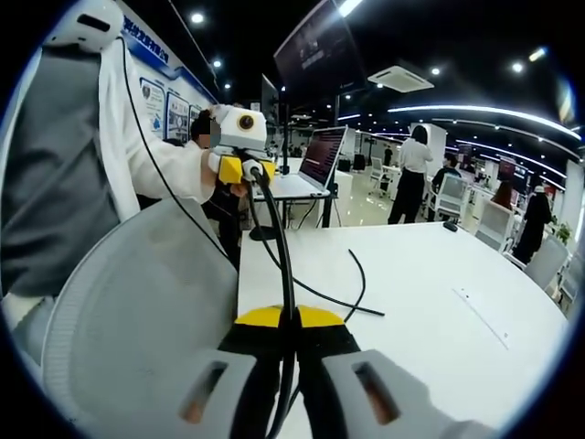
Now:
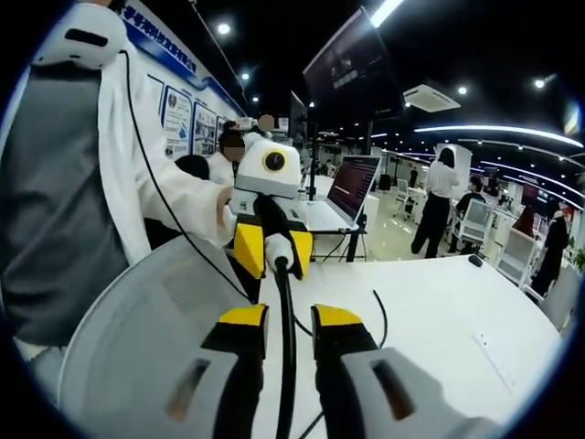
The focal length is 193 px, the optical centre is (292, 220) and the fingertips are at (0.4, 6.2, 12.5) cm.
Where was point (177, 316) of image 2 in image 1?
[166, 271]
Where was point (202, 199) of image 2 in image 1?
[187, 160]
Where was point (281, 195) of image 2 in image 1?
[253, 148]
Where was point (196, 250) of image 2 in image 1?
[182, 209]
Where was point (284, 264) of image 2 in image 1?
[257, 172]
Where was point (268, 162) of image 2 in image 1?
[241, 122]
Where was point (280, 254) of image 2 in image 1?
[253, 165]
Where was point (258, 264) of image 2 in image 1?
[238, 174]
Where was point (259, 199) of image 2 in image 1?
[235, 151]
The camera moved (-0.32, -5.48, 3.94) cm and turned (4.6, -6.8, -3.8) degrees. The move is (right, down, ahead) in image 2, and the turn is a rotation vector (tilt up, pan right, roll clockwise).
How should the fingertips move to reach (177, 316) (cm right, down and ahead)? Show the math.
Match in image 1: (166, 271)
Lens distortion: too large to triangulate
Depth by eye ≈ 21.7 cm
Right of the camera ≈ -16.6 cm
Down from the camera ≈ 14.0 cm
Offset = (right, down, depth) − fingertips = (-16.6, 14.0, 21.7) − (0.4, 6.2, 12.5) = (-17.0, 7.8, 9.2) cm
Between the fingers? no
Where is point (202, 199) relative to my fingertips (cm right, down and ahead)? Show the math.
Match in image 1: (187, 160)
Lens distortion: too large to triangulate
Depth by eye ≈ 28.3 cm
Right of the camera ≈ -14.4 cm
Down from the camera ≈ -3.3 cm
Offset = (right, down, depth) − fingertips = (-14.4, -3.3, 28.3) − (0.4, 6.2, 12.5) = (-14.8, -9.5, 15.8) cm
Between the fingers? no
